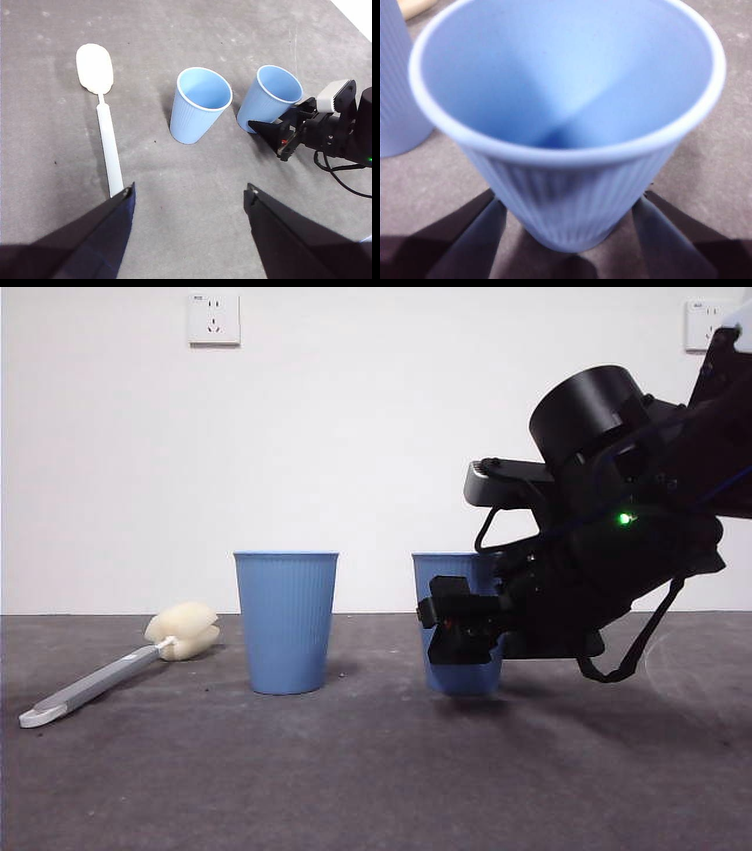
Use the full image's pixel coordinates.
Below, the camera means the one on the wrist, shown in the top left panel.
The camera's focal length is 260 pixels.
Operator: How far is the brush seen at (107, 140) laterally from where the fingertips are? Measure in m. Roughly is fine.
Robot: 0.12 to the left
